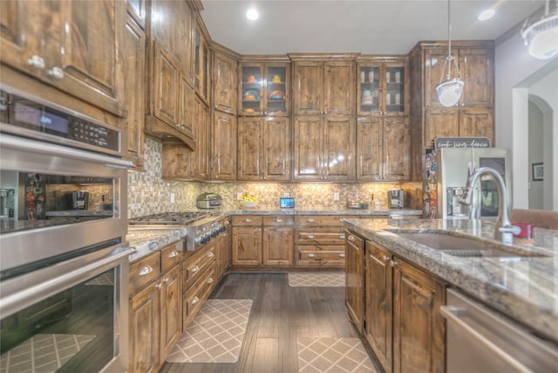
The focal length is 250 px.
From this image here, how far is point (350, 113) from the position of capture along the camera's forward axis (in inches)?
157

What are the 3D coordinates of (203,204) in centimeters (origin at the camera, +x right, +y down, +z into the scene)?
(-114, 28, 375)

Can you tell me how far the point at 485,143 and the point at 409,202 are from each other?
51.1 inches

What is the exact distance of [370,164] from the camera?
4012mm

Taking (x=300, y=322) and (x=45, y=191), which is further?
(x=300, y=322)

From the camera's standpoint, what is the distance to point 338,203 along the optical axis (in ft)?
14.1

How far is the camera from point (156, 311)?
1504 millimetres

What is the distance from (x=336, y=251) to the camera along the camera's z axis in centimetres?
371

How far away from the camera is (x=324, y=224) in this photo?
3.72 meters

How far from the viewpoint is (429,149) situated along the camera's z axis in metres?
3.68

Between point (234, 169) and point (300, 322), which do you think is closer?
point (300, 322)

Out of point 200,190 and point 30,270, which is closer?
point 30,270

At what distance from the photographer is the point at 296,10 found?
9.64 feet

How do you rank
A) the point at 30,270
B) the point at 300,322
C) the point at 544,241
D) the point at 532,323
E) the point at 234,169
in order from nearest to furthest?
1. the point at 532,323
2. the point at 30,270
3. the point at 544,241
4. the point at 300,322
5. the point at 234,169

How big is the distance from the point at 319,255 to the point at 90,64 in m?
3.43

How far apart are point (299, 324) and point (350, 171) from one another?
248 centimetres

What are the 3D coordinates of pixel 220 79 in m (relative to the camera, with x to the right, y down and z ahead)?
(-0.90, -1.63, 3.79)

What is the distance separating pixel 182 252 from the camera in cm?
190

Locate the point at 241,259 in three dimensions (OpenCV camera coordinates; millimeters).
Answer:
(-554, 1081, 3703)

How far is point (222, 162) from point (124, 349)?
2.98m

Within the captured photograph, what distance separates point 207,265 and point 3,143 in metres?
2.14

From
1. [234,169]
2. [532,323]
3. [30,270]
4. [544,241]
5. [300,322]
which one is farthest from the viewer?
[234,169]

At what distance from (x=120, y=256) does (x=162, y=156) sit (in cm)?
198
